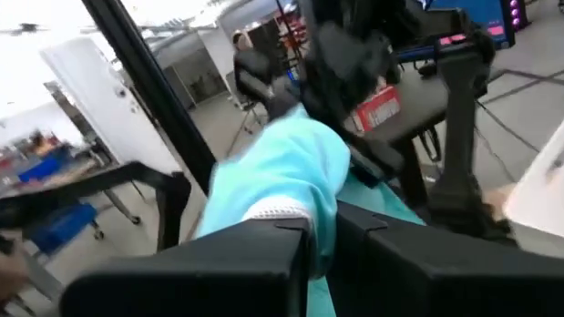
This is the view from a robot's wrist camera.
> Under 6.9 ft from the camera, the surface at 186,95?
No.
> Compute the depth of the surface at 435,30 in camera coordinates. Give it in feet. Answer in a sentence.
I'd say 1.3 ft.
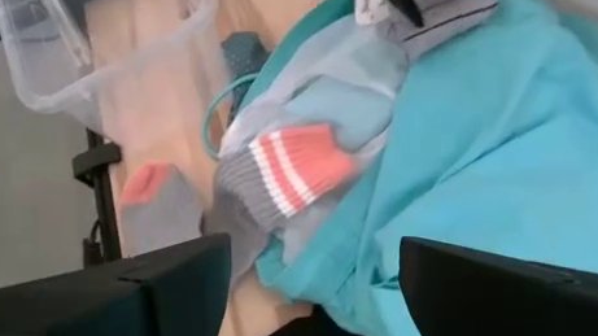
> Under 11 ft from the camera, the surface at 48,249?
Yes.
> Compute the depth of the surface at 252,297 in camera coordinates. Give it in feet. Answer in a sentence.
I'd say 1.3 ft.
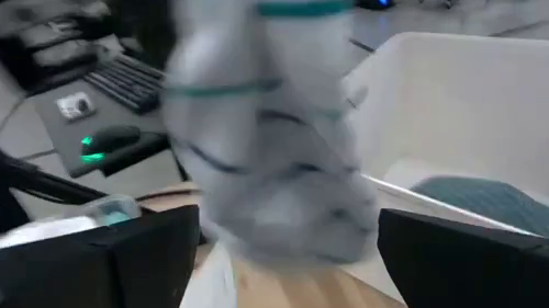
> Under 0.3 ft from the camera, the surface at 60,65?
No.
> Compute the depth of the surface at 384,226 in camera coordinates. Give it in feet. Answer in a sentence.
I'd say 0.4 ft.
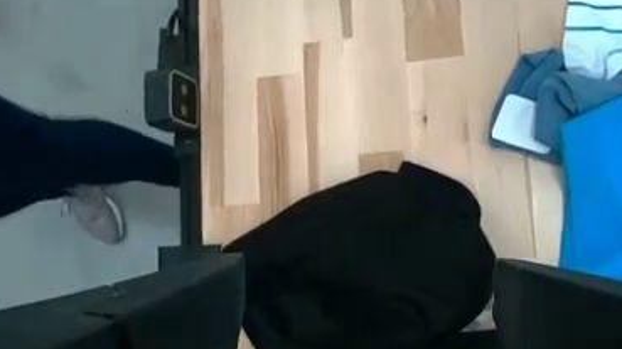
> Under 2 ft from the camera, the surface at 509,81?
Yes.
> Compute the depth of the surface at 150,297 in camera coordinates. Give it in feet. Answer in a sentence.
I'd say 0.2 ft.
